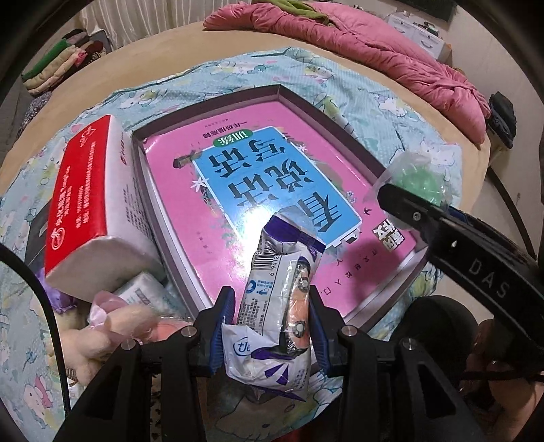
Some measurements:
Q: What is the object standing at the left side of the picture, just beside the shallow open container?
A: It is a red and white box.
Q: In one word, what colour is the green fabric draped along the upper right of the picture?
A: Pink
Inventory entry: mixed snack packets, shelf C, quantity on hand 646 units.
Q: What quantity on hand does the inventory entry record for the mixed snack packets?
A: The entry records 646 units on hand.
Q: Could you check if the small packet located at <146, 292> is closer to the camera than 9 centimetres? (yes/no)
A: No
Q: Can you measure the small packet located at <146, 292> to the point located at <237, 159>? Round it.
A: 16 centimetres
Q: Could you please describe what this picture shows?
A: A dark gripper is positioned at a packet of brown pieces above a shallow open container, on a table with a patterned cloth and various other items.
